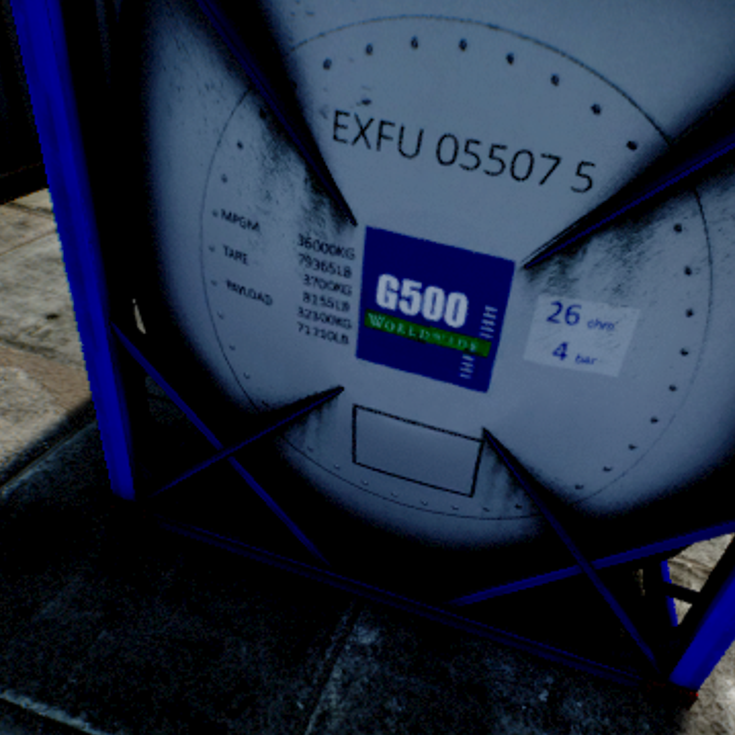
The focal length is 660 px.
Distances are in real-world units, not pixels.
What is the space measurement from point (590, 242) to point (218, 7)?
4.22ft

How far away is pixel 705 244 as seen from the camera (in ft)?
6.24

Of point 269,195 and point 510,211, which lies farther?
point 269,195

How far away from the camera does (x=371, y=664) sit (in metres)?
2.82

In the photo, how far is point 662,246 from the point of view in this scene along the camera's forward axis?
192cm

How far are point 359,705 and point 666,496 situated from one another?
1.53 metres

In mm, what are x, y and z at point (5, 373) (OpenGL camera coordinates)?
(-2286, -64, -4421)

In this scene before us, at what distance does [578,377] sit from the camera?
2169 millimetres

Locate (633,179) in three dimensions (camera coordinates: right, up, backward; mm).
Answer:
(769, 533, -1871)

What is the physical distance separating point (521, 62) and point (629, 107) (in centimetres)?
32

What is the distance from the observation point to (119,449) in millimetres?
3205

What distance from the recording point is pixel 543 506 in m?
2.47

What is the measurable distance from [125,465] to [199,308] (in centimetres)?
100

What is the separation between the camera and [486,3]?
6.08ft

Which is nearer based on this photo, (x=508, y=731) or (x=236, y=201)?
(x=236, y=201)

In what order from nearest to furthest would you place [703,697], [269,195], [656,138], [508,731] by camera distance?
1. [656,138]
2. [269,195]
3. [508,731]
4. [703,697]

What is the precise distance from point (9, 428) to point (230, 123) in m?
2.61

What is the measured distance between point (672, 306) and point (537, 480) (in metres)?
0.84

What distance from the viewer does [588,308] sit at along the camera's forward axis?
6.70 ft

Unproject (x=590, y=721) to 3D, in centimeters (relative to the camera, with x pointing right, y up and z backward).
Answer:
(97, -154, -264)

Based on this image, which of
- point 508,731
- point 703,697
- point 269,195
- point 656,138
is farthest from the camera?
point 703,697

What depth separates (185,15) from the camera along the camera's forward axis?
7.39 ft
